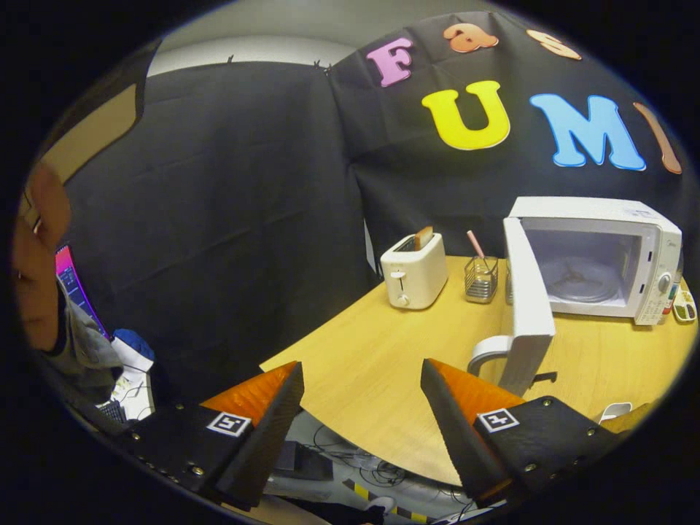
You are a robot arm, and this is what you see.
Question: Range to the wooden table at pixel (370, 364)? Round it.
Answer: approximately 18 in

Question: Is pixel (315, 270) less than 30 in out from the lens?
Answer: no

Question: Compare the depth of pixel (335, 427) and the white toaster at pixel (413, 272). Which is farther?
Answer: the white toaster at pixel (413, 272)

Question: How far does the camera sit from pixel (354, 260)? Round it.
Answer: approximately 44 in

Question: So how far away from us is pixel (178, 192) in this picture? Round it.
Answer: approximately 24 in

